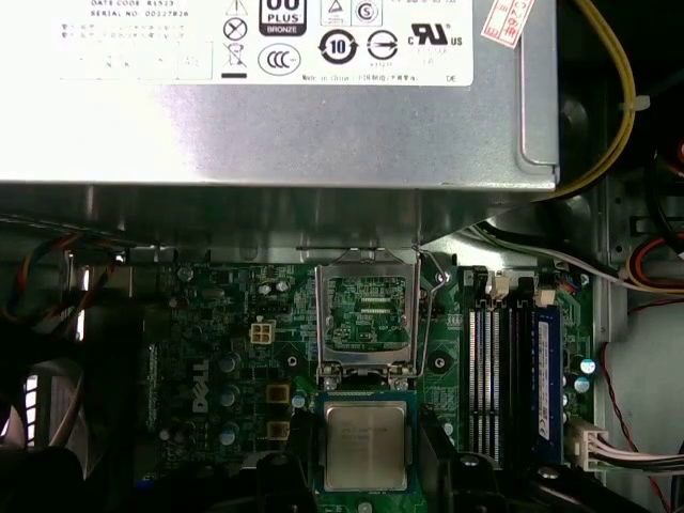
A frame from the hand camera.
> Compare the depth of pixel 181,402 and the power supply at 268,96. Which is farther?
Pixel 181,402.
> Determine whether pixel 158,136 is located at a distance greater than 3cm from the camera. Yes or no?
Yes.
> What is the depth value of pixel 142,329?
18.6cm.
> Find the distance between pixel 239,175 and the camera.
7.7cm.
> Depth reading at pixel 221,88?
7.7cm.
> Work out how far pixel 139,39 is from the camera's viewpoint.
7.7cm.
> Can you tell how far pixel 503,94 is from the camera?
7.8cm.
